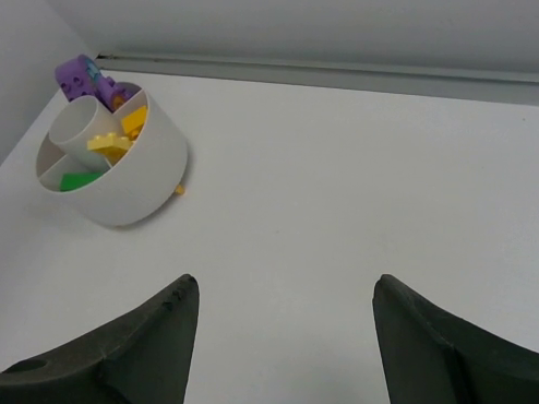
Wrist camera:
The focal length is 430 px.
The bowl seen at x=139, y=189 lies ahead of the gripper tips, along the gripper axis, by 0.239 m.
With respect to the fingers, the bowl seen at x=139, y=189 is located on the left.
